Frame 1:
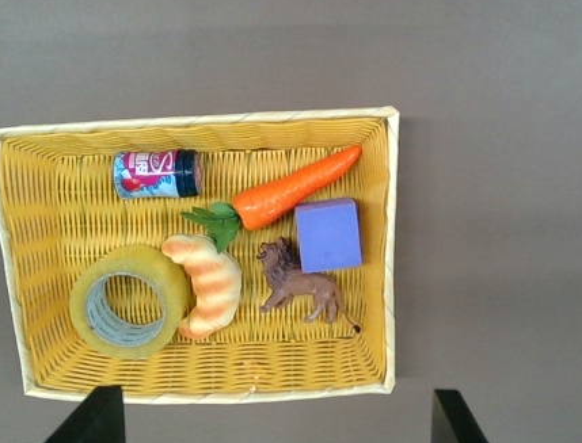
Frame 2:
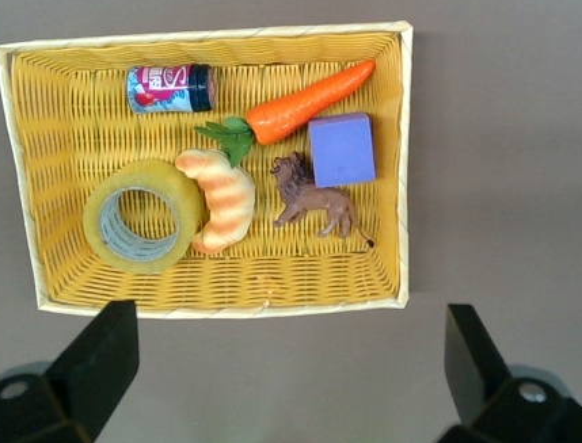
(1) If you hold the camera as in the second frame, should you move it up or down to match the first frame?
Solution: Up.
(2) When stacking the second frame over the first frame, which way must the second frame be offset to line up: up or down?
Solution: Down.
